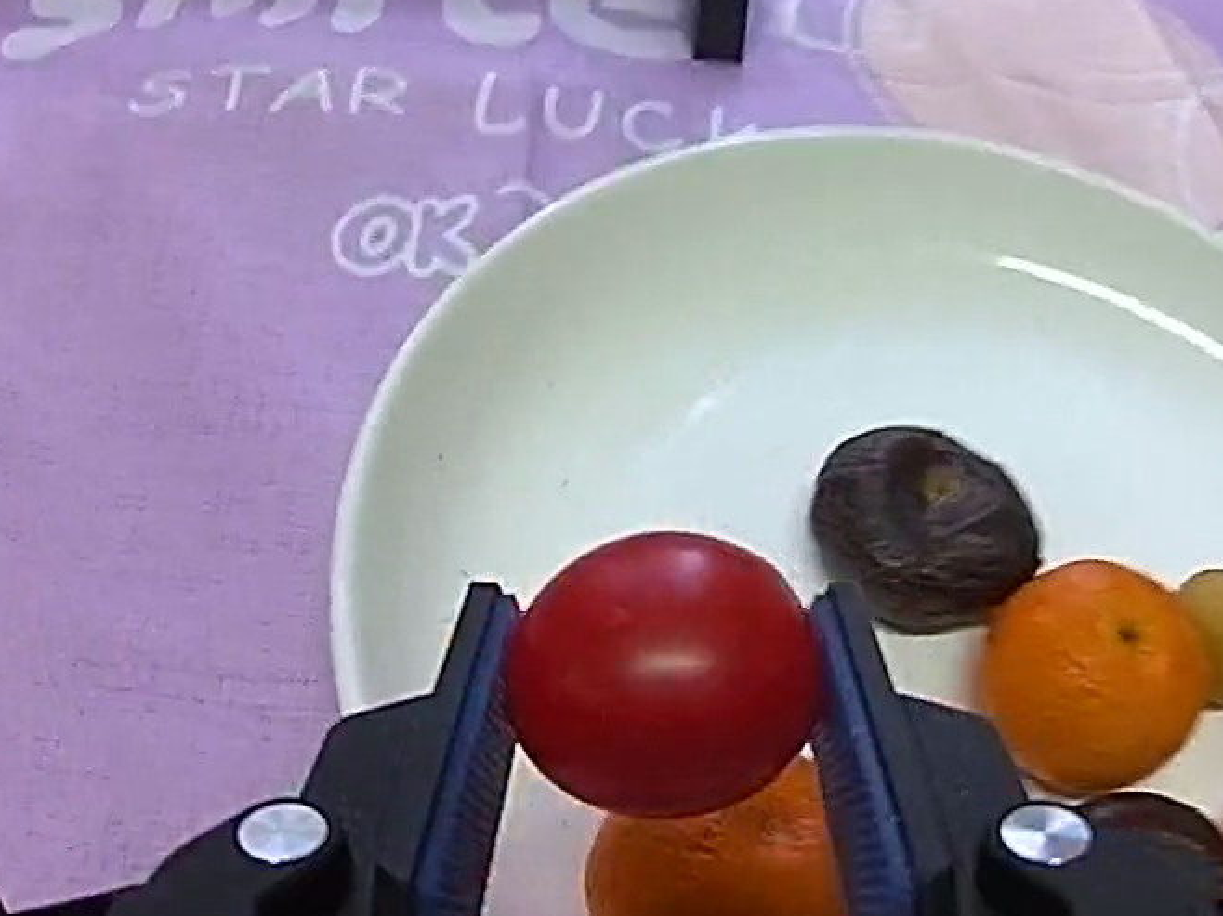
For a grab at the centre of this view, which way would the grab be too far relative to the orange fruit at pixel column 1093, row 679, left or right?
Left
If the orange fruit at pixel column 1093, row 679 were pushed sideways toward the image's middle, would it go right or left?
Left
